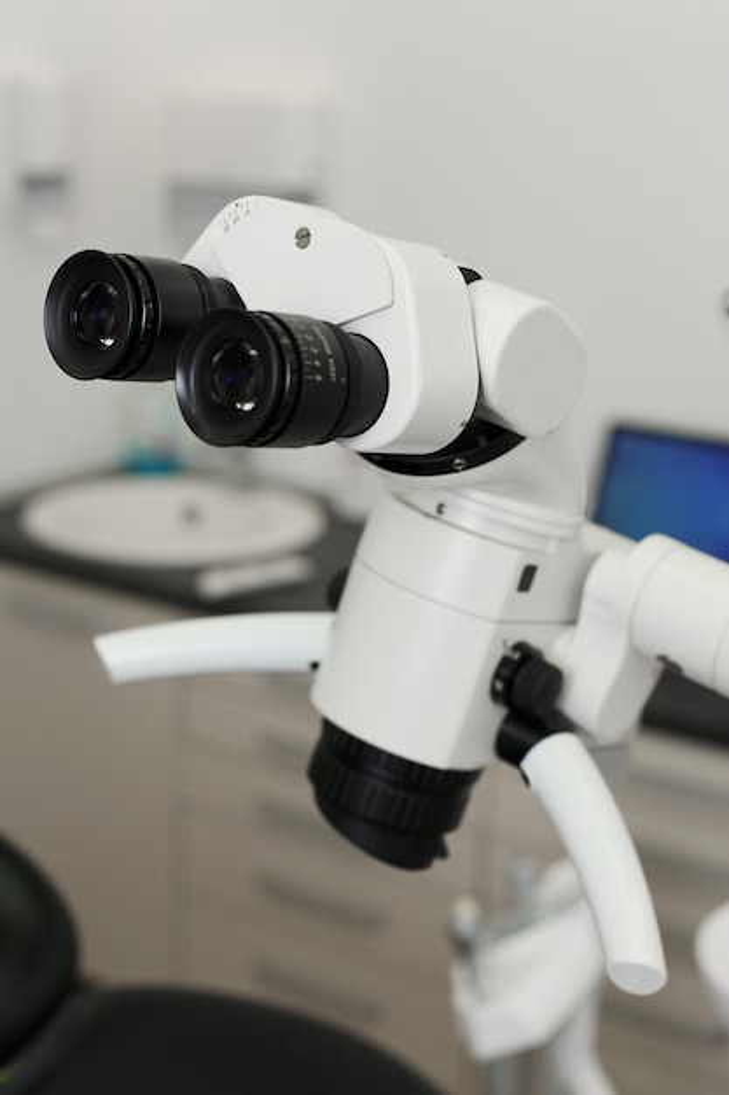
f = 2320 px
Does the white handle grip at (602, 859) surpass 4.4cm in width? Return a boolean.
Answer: false
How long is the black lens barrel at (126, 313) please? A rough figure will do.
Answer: 7cm
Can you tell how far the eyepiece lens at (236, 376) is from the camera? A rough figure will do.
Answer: 83cm
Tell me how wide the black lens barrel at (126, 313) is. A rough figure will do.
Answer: 5cm
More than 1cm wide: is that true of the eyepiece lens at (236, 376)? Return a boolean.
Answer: true
